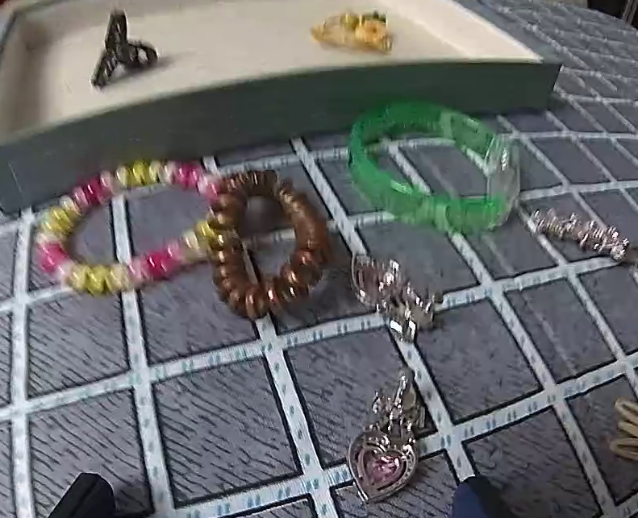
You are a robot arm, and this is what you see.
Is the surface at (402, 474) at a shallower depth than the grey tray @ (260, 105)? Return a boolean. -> true
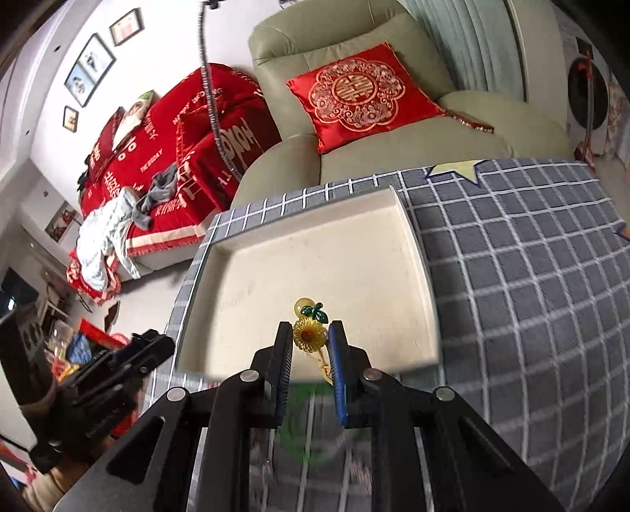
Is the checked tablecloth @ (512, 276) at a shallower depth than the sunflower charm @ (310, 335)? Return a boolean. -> false
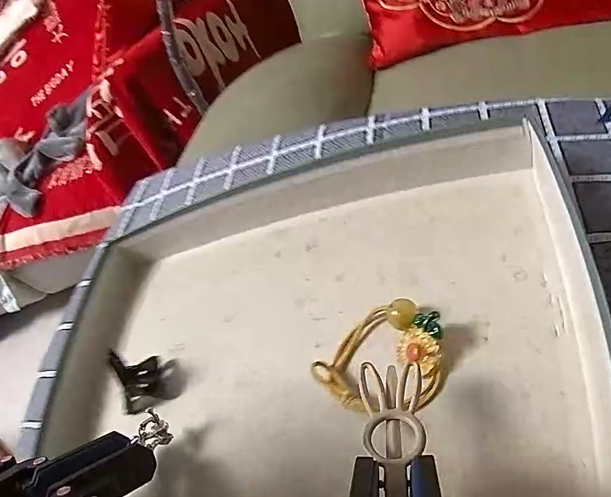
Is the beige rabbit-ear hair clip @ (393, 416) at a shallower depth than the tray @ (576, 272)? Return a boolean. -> true
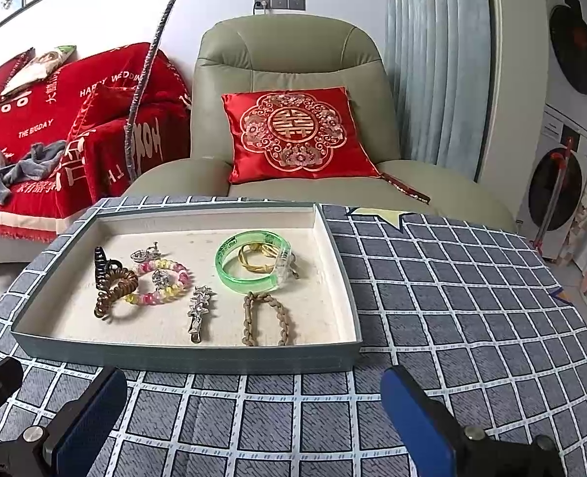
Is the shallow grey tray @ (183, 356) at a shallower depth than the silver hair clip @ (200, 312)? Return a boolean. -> true
